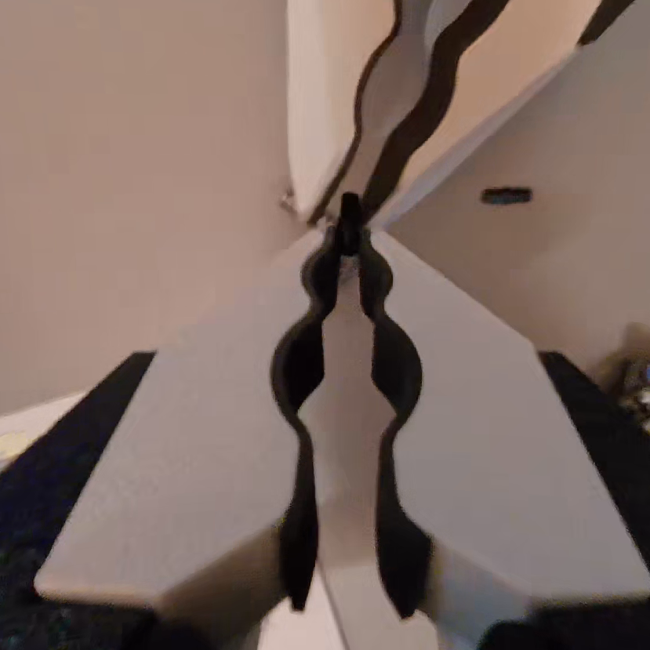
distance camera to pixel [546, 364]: 94 mm
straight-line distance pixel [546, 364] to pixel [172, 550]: 58 mm
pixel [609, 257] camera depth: 216 mm
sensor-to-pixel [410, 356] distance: 97 mm
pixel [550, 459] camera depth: 79 mm
